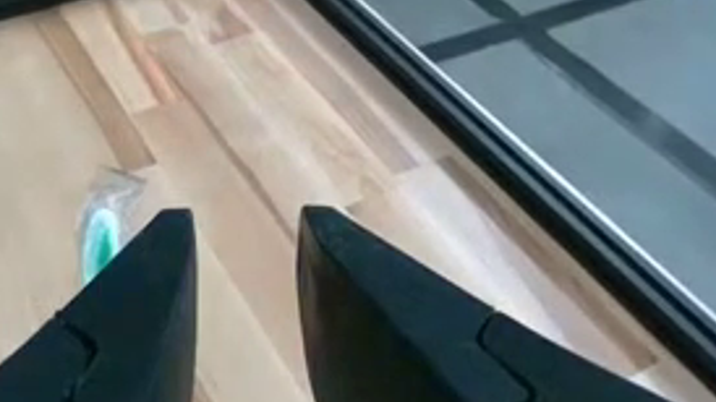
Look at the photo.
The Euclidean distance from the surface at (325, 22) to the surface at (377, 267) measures 59.7 centimetres.
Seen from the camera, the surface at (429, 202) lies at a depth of 54.8 centimetres.
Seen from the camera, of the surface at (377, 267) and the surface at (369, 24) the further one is the surface at (369, 24).
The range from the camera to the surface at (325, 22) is 66.7 centimetres.
